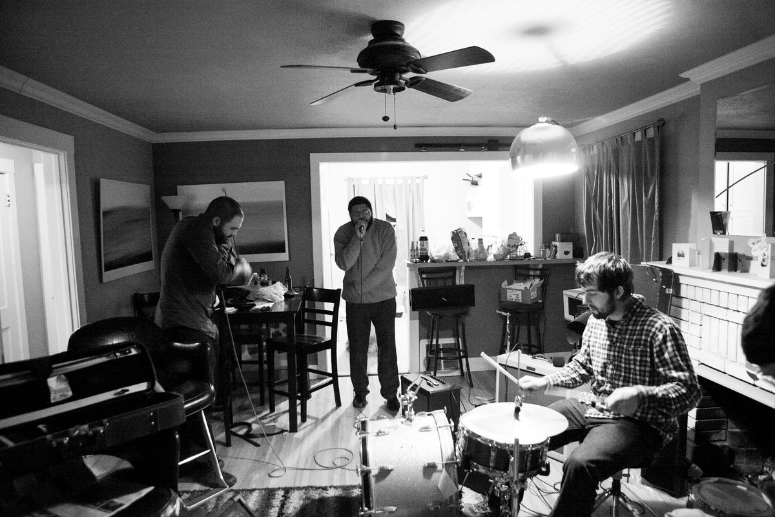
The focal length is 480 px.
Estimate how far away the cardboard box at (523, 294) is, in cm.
458.6
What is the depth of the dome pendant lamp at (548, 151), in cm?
218.8
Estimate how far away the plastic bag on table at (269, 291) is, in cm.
351.4
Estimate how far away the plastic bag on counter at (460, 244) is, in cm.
466.4
